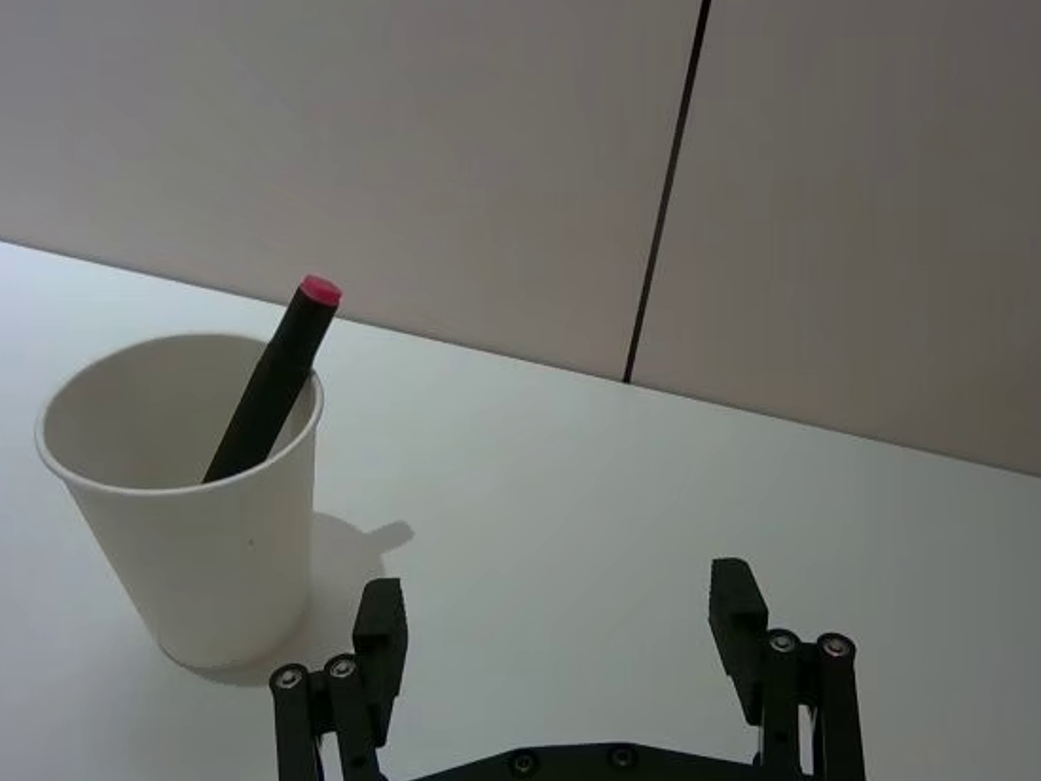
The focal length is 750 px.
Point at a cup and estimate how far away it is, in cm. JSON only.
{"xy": [209, 560], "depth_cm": 26.7}
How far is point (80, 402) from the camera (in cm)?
26.9
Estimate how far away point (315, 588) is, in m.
0.348
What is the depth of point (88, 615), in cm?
32.2
